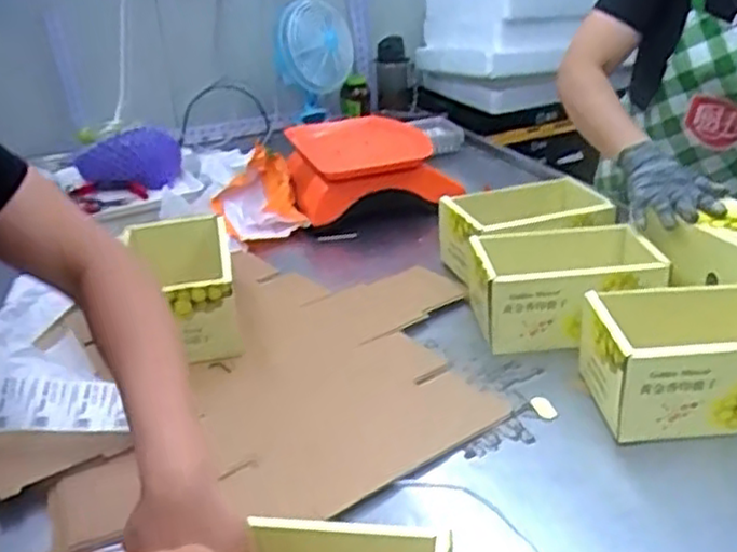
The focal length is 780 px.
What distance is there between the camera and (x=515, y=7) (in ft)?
5.446

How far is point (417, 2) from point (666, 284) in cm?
119.1

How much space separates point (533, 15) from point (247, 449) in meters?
1.226

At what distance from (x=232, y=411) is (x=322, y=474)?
0.525ft

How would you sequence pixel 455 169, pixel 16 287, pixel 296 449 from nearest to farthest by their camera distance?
pixel 296 449 → pixel 16 287 → pixel 455 169

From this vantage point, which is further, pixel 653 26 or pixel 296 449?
pixel 653 26

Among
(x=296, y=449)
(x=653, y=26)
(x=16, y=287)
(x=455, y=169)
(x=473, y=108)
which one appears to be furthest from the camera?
(x=473, y=108)

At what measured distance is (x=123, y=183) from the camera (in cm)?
131.2

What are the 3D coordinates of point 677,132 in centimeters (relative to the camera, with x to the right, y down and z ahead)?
(48.5, -22.7, 122.2)

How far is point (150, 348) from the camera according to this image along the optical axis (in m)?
0.609

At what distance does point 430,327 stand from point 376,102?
926 mm

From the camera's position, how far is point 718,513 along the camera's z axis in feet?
2.414

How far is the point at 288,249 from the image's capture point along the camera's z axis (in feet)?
4.351

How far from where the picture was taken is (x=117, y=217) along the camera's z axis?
128.5 cm

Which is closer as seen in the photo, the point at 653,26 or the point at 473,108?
the point at 653,26

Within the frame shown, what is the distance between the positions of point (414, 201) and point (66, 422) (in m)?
0.721

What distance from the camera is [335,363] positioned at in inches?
38.00

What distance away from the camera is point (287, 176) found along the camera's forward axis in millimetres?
1403

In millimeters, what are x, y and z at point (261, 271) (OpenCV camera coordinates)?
(-167, -8, 1218)

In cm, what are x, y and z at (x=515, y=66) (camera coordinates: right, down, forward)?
(31.1, -44.5, 164.8)

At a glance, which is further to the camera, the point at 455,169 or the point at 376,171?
the point at 455,169

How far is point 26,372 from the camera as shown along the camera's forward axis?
858 millimetres

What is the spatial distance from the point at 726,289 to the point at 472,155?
760mm
